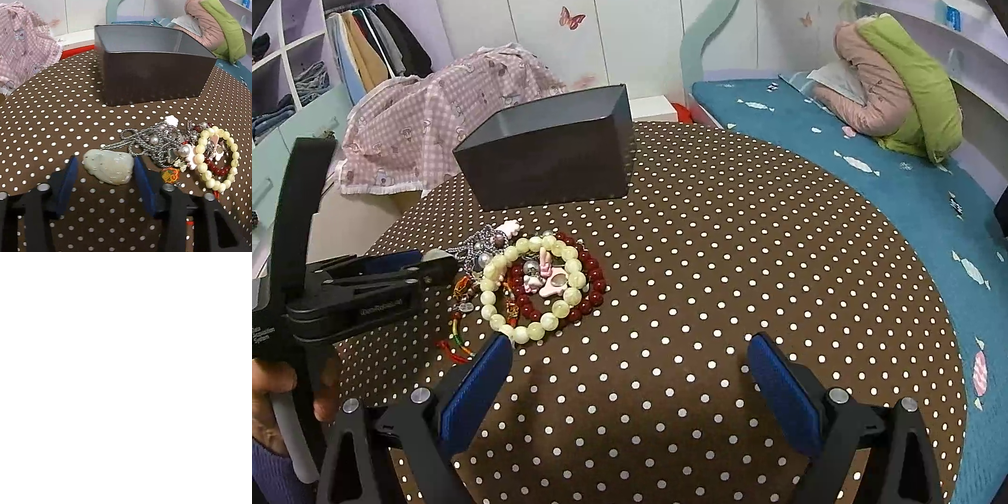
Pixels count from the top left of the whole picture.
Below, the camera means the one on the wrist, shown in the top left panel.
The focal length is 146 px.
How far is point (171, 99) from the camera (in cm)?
17.5
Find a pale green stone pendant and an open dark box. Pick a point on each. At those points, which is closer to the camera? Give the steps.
Pale green stone pendant: at (109, 167), depth ≈ 11.2 cm
Open dark box: at (153, 68), depth ≈ 13.3 cm
Compare the depths: 11.2 < 13.3
Closer to the camera: pale green stone pendant
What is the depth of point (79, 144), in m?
0.139
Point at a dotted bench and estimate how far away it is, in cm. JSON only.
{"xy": [34, 137], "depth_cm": 14.4}
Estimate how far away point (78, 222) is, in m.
0.096
